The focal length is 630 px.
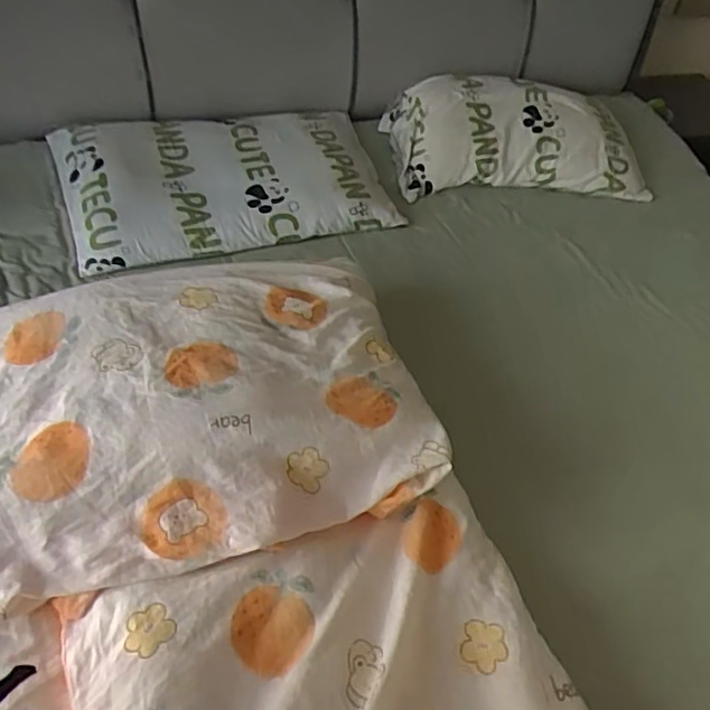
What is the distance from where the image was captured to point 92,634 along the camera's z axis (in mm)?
685

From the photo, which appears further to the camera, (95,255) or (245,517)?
(95,255)

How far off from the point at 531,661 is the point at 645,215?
113.2 centimetres

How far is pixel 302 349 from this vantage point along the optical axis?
895 millimetres

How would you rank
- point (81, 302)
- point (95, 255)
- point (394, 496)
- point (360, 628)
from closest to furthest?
point (360, 628)
point (394, 496)
point (81, 302)
point (95, 255)

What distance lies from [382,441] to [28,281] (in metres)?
0.756

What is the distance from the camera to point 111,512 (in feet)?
2.345

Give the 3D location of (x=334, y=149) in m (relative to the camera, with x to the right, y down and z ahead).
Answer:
(-0.046, -0.452, 1.396)

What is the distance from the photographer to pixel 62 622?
713mm

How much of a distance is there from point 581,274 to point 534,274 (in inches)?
3.40

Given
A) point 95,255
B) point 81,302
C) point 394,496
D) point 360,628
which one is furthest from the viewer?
point 95,255

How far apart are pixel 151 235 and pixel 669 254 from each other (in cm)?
113.4

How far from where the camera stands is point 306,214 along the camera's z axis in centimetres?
129.5

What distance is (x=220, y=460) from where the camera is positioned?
2.443ft

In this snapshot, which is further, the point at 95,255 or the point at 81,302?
the point at 95,255

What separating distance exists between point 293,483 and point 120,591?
0.227 metres

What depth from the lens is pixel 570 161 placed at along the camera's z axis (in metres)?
1.485

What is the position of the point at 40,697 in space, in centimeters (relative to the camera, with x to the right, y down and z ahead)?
(-33.2, 36.2, 67.2)

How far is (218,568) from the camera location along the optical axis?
2.411 feet

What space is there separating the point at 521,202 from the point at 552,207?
0.245 ft

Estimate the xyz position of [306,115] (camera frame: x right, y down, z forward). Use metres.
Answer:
(-0.112, -0.552, 1.464)

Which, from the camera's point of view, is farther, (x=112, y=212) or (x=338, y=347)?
(x=112, y=212)

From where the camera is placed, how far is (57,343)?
33.31 inches
